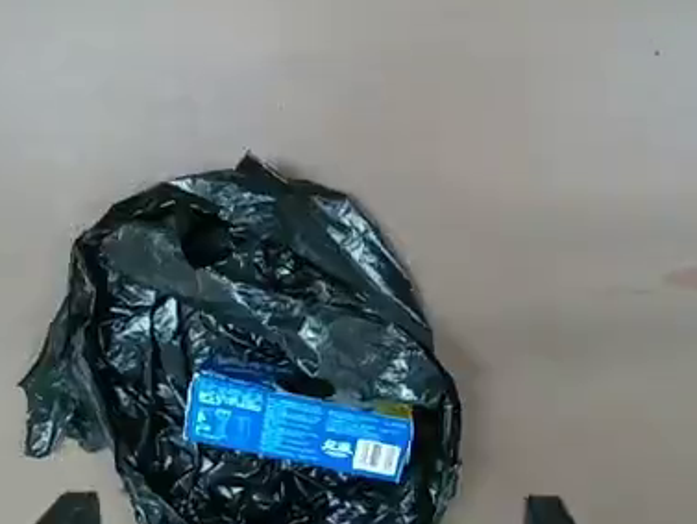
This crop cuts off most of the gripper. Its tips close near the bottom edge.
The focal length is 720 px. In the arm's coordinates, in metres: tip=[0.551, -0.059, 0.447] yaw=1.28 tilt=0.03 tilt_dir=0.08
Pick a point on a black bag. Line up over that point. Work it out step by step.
Black bag: pixel (278, 265)
Spot straight below the gripper: (346, 265)
Error right in the image ~ -0.049 m
Error up in the image ~ 0.001 m
Image right, in the arm's axes = (cos(yaw), sin(yaw)) = (cos(1.28), sin(1.28)) = (0.287, 0.958)
Image up, in the arm's axes = (-sin(yaw), cos(yaw)) = (-0.958, 0.287)
Move = error right * image right + error up * image up = -0.049 * (0.287, 0.958) + 0.001 * (-0.958, 0.287) = (-0.015, -0.047) m
Goal = tip + move = (0.551, -0.059) + (-0.015, -0.047) = (0.536, -0.106) m
Length of the move = sqrt((-0.015)**2 + (-0.047)**2) = 0.049 m
Lined up to begin with (within 0.02 m)? 0.049 >= 0.02, so no
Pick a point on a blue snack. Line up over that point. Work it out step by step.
Blue snack: pixel (298, 424)
Spot straight below the gripper: (346, 265)
Error right in the image ~ -0.039 m
Error up in the image ~ -0.129 m
Image right, in the arm's axes = (cos(yaw), sin(yaw)) = (cos(1.28), sin(1.28)) = (0.287, 0.958)
Image up, in the arm's axes = (-sin(yaw), cos(yaw)) = (-0.958, 0.287)
Move = error right * image right + error up * image up = -0.039 * (0.287, 0.958) + (-0.129) * (-0.958, 0.287) = (0.112, -0.074) m
Goal = tip + move = (0.551, -0.059) + (0.112, -0.074) = (0.663, -0.133) m
Length of the move = sqrt(0.112**2 + (-0.074)**2) = 0.134 m
Lined up to begin with (within 0.02 m)? 0.134 >= 0.02, so no
